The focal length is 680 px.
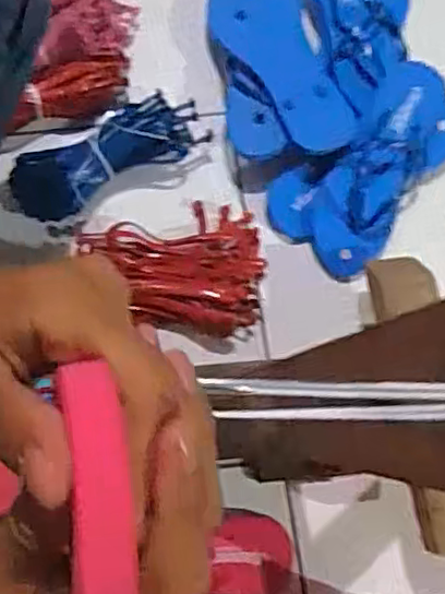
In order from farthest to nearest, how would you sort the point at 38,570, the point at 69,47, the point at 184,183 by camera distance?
the point at 184,183
the point at 69,47
the point at 38,570

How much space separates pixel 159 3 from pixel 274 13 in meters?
0.176

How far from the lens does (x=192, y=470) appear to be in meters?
0.195

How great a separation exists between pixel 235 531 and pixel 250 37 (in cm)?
53.6

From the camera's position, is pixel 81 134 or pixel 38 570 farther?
pixel 81 134

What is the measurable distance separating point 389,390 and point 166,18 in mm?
771

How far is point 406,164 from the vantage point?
77.4 centimetres

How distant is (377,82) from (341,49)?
6.5 centimetres

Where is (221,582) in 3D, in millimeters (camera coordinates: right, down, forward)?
(-3, 278, 703)

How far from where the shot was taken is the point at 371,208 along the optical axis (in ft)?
2.546

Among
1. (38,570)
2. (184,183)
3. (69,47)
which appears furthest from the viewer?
(184,183)

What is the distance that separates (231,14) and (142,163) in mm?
209

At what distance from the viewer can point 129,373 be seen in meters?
0.193

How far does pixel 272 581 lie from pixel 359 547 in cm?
10.6

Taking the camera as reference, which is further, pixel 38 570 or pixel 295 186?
pixel 295 186

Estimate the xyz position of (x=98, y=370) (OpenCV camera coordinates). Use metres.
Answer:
(-0.035, 0.020, 0.191)

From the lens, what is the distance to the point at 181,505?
0.194 m

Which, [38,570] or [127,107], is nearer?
[38,570]

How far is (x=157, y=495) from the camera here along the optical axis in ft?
0.634

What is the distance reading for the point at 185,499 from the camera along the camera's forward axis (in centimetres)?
19.4

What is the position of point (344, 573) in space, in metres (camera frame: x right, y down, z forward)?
(0.122, 0.281, 0.748)

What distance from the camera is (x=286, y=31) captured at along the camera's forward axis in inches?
30.93

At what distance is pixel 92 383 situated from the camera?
0.190 metres
